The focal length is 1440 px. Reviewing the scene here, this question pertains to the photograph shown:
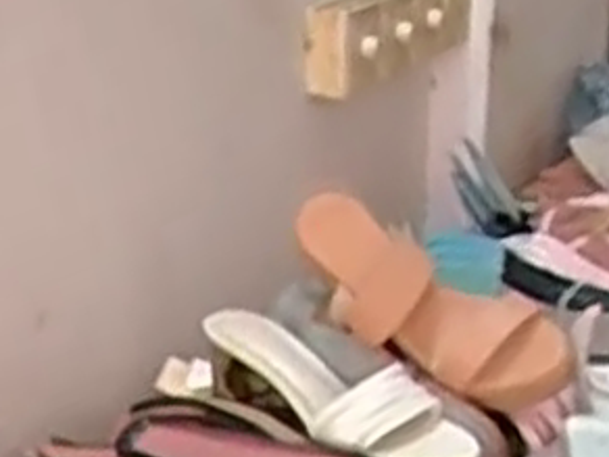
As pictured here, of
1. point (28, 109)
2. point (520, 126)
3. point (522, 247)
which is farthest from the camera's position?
point (520, 126)

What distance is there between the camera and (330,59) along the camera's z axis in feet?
4.508

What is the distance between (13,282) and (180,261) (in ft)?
0.752

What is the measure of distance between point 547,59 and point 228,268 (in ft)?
2.367

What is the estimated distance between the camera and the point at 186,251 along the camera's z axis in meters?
1.230

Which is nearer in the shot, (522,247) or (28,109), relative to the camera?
(28,109)

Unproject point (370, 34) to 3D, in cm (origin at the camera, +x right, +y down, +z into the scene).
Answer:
(6.4, -18.9, 141.0)

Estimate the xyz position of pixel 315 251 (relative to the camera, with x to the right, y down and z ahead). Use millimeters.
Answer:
(9, 17, 1085)

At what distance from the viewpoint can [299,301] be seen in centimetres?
112.1

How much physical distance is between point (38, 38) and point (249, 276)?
37.8 centimetres

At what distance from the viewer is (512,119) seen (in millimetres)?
1776

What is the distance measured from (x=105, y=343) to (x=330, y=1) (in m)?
0.447

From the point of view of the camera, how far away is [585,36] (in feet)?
6.641

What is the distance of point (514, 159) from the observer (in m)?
1.835

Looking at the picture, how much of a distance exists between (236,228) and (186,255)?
83mm

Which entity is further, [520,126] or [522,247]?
[520,126]

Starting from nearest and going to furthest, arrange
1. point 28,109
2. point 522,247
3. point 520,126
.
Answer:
point 28,109 < point 522,247 < point 520,126

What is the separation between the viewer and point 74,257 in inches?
42.05

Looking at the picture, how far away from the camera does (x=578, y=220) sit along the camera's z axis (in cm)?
146.1

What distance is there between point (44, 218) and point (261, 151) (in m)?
0.341

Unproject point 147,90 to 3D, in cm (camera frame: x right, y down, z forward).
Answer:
(-12.5, -11.0, 115.6)

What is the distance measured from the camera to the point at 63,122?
1050 mm
